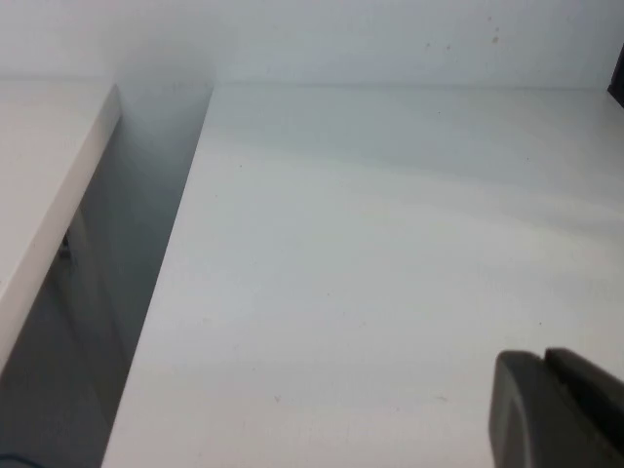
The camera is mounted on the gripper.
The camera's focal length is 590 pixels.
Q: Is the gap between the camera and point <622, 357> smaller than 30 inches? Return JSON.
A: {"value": true}
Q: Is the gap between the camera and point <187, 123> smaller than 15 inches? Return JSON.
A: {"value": false}
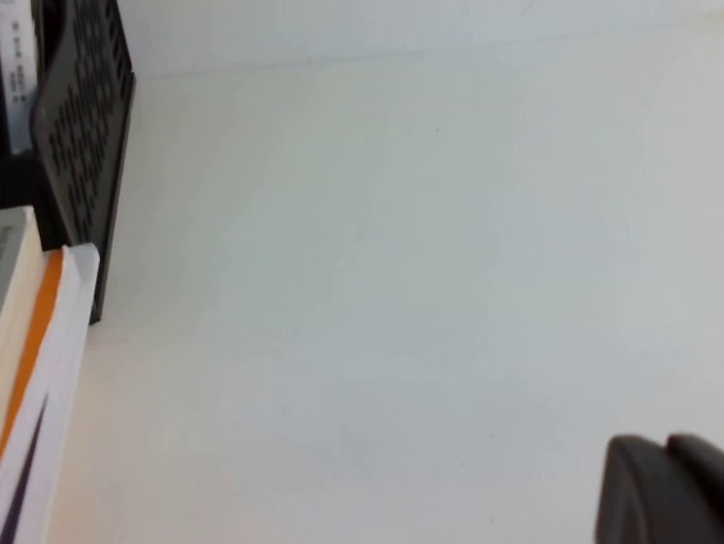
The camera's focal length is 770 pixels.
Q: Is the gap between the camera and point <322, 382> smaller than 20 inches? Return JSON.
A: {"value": true}
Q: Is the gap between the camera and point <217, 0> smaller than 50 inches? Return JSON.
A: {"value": true}
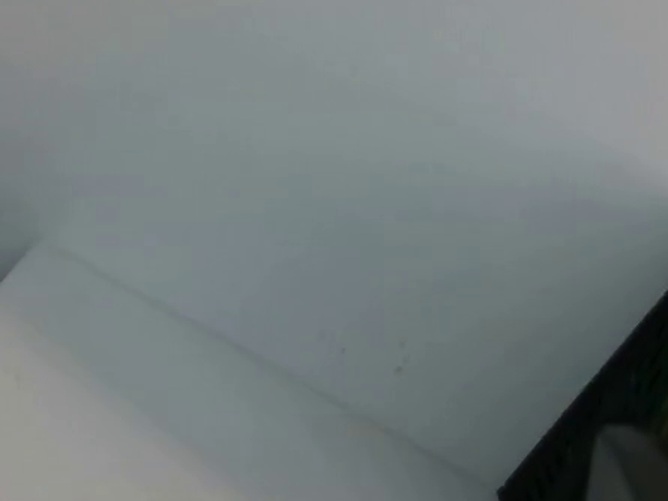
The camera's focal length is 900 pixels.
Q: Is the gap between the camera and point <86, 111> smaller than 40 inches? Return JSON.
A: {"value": true}
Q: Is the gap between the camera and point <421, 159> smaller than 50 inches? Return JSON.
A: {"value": true}
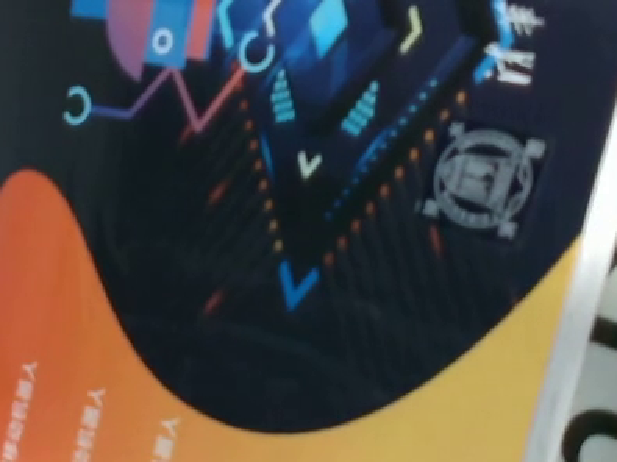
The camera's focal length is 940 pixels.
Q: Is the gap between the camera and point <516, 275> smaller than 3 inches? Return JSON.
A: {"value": false}
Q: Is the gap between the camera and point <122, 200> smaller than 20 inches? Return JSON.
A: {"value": true}
